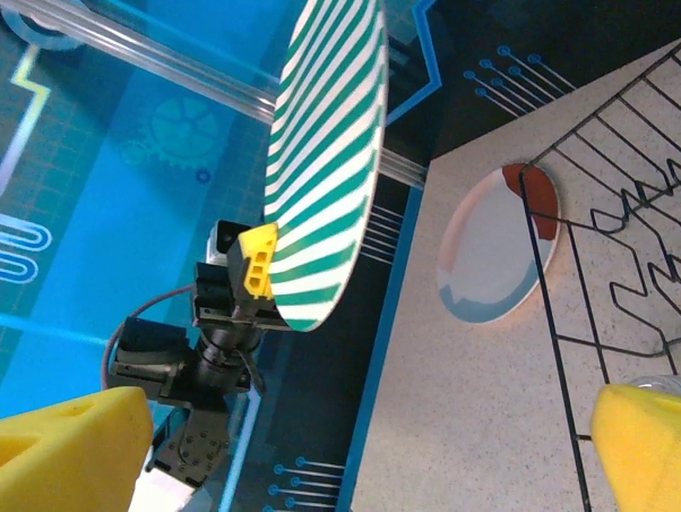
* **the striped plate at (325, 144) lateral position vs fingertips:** 1.0 inches left
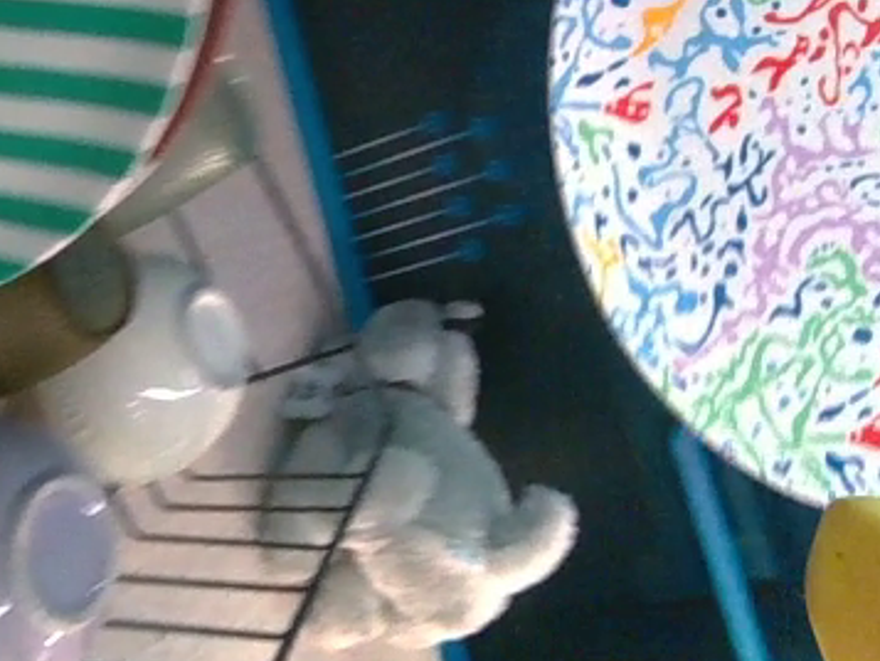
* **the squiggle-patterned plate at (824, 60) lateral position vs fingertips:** 5.4 inches right
